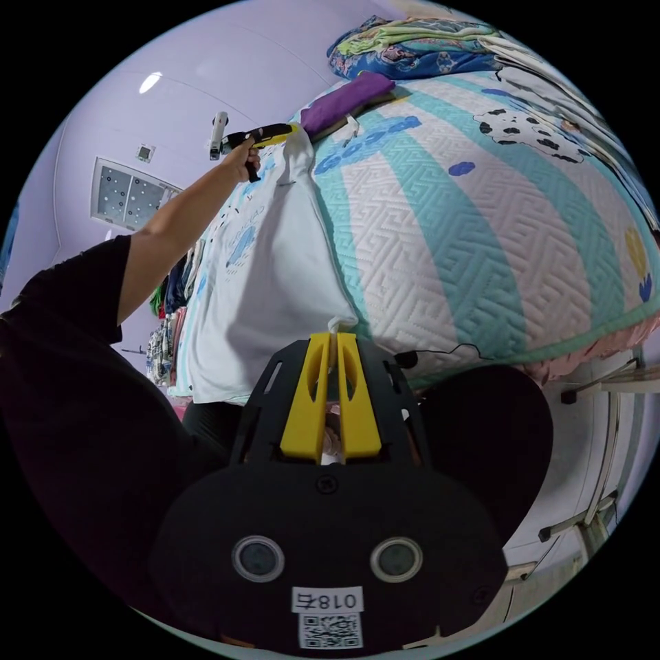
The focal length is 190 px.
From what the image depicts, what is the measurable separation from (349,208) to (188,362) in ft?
2.26

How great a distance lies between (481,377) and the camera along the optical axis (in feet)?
0.46

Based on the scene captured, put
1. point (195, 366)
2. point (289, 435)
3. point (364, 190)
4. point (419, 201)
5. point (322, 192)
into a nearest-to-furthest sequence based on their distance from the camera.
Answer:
point (289, 435)
point (419, 201)
point (364, 190)
point (322, 192)
point (195, 366)

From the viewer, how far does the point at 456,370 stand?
0.15 meters

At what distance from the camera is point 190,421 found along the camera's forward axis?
44.4 cm

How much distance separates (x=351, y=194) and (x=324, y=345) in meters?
0.25

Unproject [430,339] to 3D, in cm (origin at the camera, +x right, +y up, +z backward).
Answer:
(8.5, -0.2, -15.5)

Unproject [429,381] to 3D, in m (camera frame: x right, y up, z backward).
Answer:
(0.097, -0.044, -0.177)

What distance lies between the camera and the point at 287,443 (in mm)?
60

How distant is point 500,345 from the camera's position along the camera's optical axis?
123mm

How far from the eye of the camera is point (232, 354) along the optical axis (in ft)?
1.15

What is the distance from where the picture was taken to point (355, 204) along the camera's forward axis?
0.23 metres

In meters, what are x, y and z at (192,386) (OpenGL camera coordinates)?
(-0.457, -0.159, -0.525)

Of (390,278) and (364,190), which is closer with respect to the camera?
(390,278)

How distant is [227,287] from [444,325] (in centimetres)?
50.5

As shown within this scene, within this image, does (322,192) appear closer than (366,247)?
No

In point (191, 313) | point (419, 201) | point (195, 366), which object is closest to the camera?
point (419, 201)

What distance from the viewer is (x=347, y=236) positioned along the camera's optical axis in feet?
0.72

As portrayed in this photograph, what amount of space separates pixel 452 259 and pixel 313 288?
0.16 metres

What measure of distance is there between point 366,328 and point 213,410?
52.3 cm

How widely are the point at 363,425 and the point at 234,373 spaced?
343mm

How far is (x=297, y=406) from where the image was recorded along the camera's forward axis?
0.240 feet

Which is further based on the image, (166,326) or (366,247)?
(166,326)
